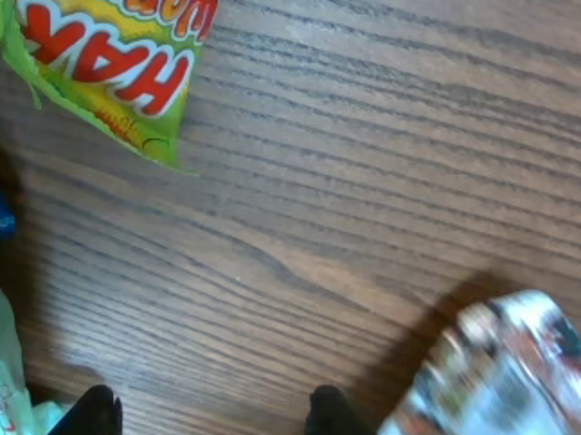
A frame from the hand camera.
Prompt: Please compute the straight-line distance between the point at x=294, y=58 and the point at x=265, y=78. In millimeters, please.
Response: 12 millimeters

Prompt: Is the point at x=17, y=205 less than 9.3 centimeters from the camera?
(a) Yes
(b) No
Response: b

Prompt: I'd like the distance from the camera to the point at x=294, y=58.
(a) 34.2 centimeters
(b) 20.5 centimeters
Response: b

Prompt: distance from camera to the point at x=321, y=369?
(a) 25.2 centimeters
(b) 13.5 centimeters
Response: a

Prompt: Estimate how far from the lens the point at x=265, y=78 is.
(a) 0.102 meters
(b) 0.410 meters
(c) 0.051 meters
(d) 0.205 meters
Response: d

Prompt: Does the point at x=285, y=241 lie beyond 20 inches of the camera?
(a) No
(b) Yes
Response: a

